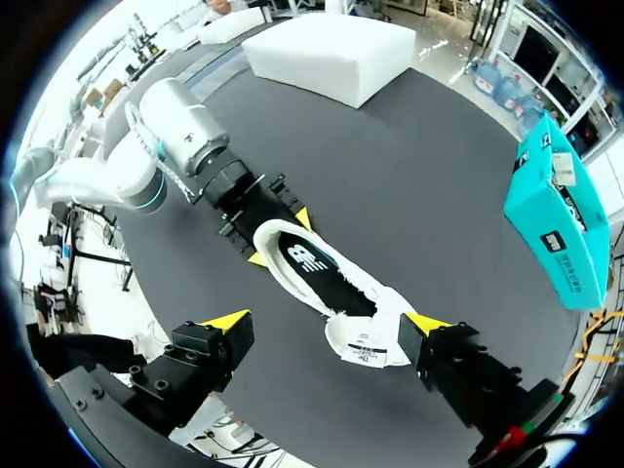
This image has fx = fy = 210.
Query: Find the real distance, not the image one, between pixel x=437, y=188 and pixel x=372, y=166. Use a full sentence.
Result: As the crow flies, pixel x=437, y=188 to pixel x=372, y=166 is 13.0 cm.
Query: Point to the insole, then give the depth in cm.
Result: x=312, y=268, 28.9 cm
